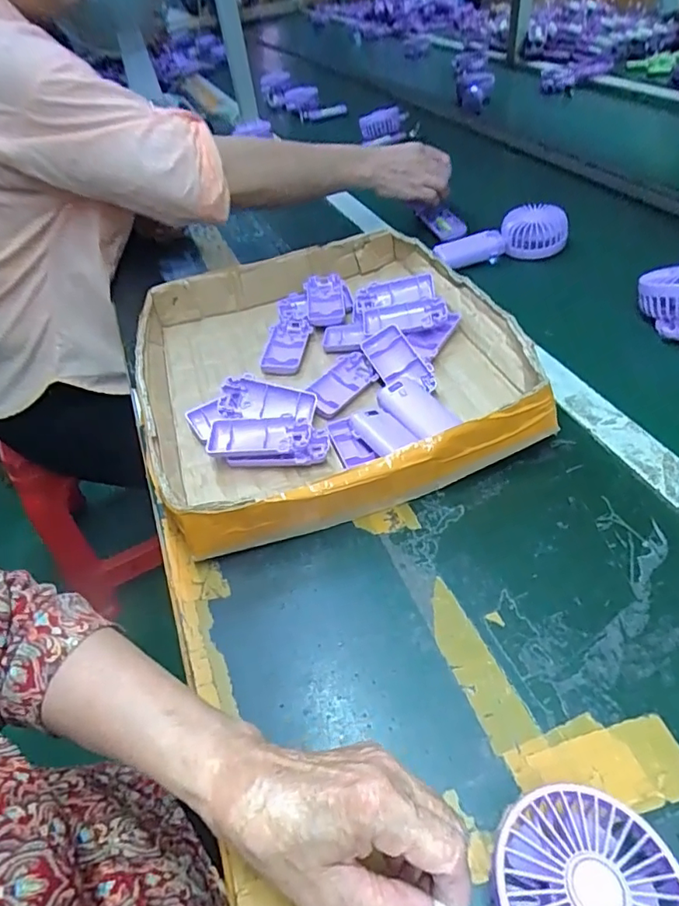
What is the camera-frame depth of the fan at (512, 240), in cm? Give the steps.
Opposite edges: (434, 247), (569, 232)
True span parallel to the image plane ≈ 19.2 cm
Span in pixels = √((569 − 434)² + (247 − 232)²) = 136 px
Focal length ≈ 540 px
Distance from the camera = focal length × true span ÷ span in pixels = 540 × 19.2 ÷ 136 = 76.2 cm
